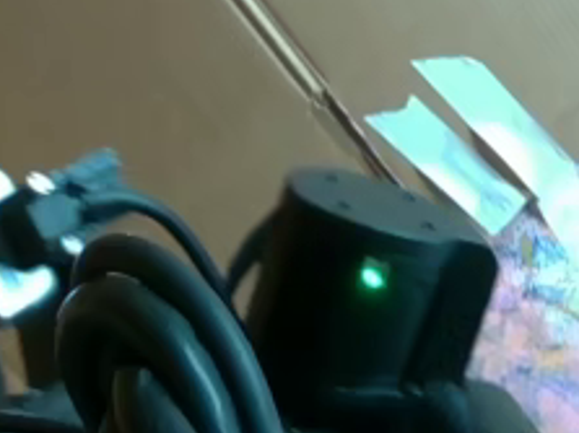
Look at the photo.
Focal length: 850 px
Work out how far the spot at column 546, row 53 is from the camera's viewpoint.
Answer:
82.9 centimetres, roughly.
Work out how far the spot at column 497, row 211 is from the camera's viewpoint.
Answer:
86.7 centimetres, roughly.
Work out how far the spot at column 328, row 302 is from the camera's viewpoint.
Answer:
25.0 centimetres, roughly.
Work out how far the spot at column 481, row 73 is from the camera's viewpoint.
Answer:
83.3 centimetres, roughly.
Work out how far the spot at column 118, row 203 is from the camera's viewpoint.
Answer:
25.3 centimetres, roughly.
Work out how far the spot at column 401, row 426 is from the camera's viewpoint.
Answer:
27.4 centimetres, roughly.
